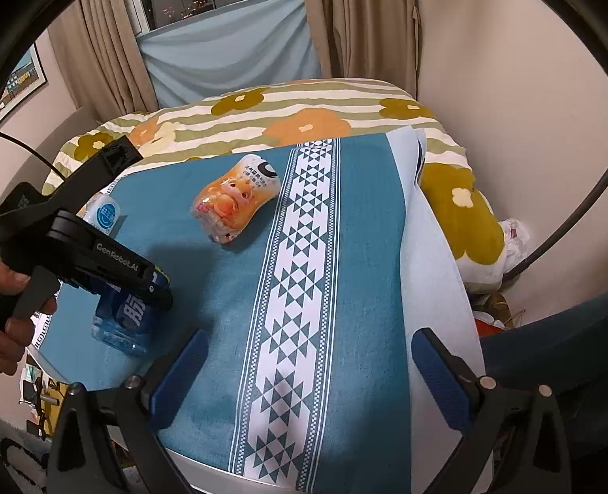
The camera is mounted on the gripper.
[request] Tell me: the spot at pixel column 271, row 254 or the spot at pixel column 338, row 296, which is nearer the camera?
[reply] The nearer one is the spot at pixel column 338, row 296.
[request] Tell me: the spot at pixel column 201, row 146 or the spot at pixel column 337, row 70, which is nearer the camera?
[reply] The nearer one is the spot at pixel column 201, row 146.
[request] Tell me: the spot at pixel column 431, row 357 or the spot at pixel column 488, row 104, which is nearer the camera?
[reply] The nearer one is the spot at pixel column 431, row 357.
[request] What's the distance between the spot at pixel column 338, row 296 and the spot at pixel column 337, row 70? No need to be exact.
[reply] Best guess: 138 cm.
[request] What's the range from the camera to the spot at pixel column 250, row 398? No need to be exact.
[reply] I'd estimate 16 cm.
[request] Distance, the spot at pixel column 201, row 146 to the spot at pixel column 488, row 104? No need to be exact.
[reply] Around 100 cm, point to point.
